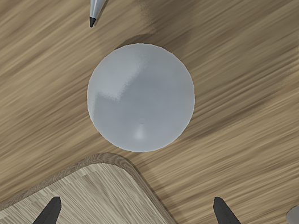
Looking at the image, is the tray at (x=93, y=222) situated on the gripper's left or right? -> Left
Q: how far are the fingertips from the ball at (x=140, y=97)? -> 4.8 cm
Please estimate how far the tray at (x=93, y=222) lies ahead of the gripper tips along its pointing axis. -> 9.6 cm
